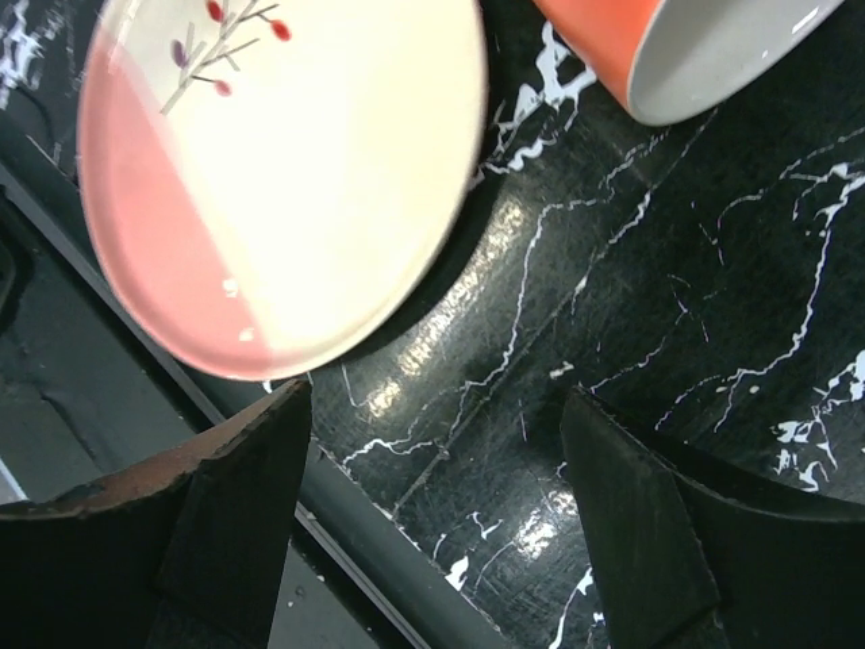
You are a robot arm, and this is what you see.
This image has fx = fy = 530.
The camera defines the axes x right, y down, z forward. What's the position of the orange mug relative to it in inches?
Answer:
[2.4, -2.8, 5.3]
